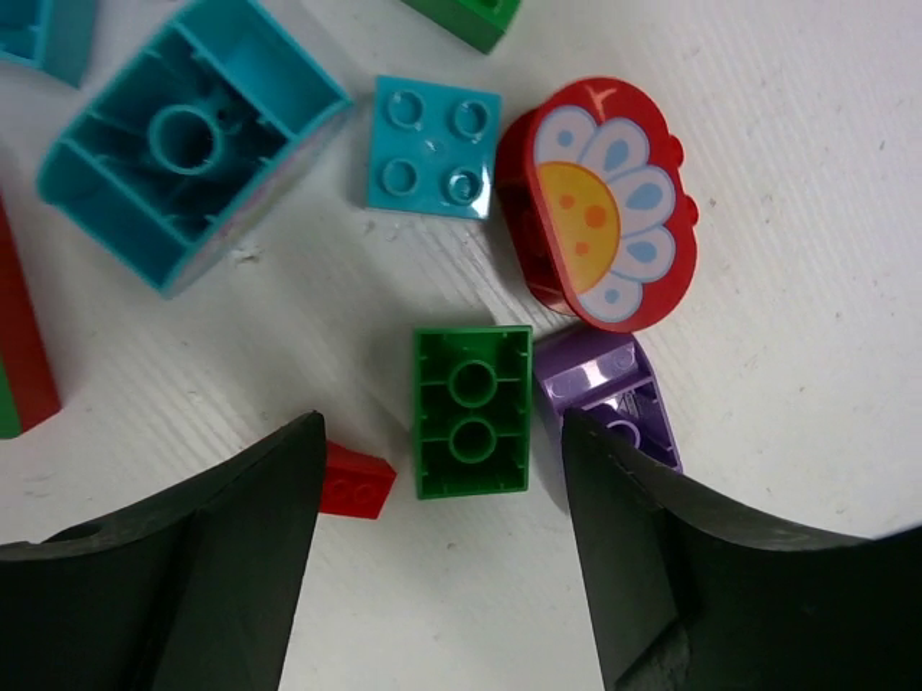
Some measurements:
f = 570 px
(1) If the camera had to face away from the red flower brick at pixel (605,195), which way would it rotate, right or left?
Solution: left
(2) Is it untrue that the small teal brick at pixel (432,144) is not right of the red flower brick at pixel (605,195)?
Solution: no
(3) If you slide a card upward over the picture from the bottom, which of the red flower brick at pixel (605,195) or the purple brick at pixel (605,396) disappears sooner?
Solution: the purple brick
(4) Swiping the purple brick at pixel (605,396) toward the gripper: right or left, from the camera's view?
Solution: left
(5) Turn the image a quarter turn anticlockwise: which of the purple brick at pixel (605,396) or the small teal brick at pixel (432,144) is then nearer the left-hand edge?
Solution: the small teal brick
